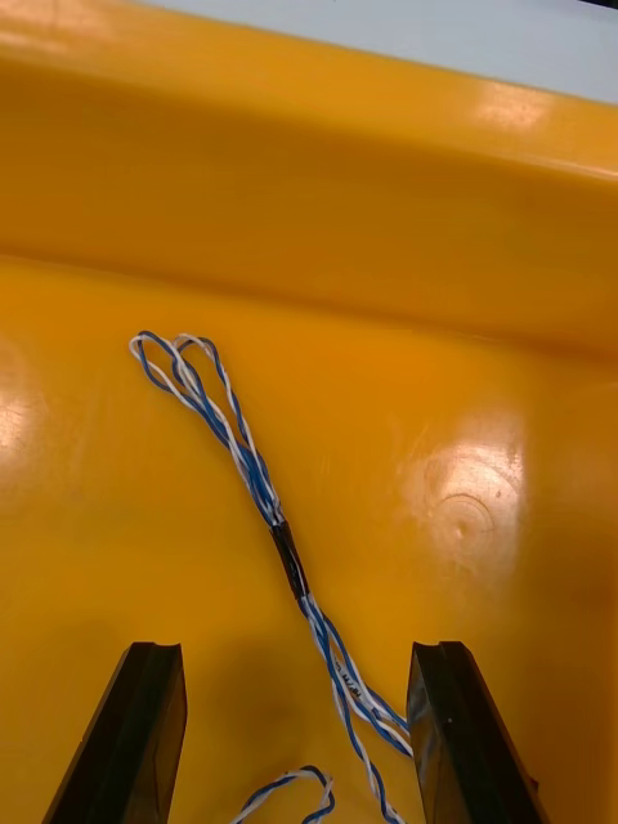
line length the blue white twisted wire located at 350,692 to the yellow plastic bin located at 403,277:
10 centimetres
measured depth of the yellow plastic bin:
12 centimetres
